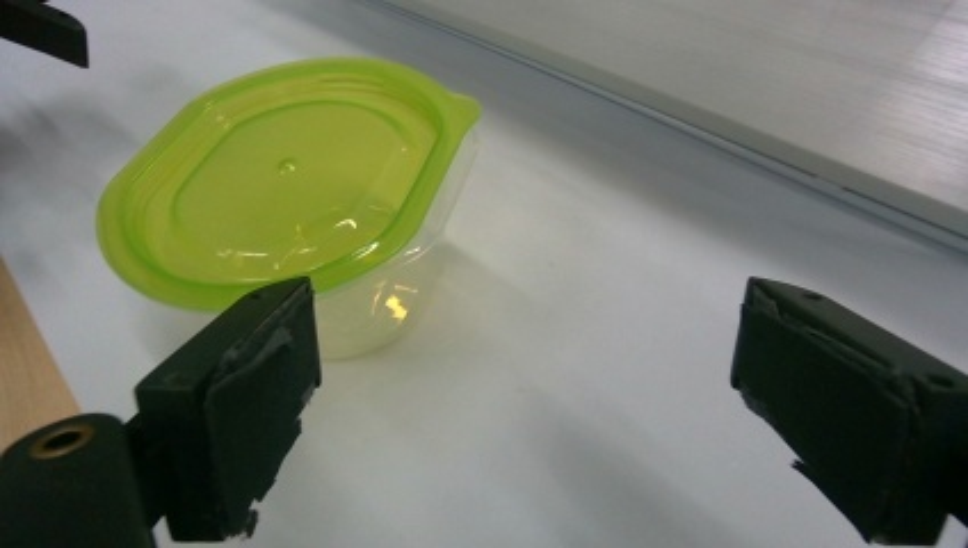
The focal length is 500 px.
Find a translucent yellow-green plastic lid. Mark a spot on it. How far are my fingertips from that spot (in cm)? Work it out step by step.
Where the fingertips would meet: at (522, 302), depth ≈ 11.2 cm
Translucent yellow-green plastic lid: at (279, 186), depth ≈ 16.1 cm
Forward = object depth − fingertip depth = 16.1 − 11.2 = 4.9 cm
Right of the fingertips ≈ -7.5 cm
Down from the fingertips ≈ -3.5 cm
Straight-line distance = √(forward² + right² + down²) = √(4.9² + (-7.5)² + (-3.5)²) = 9.6 cm
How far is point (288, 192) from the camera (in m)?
0.159
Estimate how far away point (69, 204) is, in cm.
24.5
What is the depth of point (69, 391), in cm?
18.6
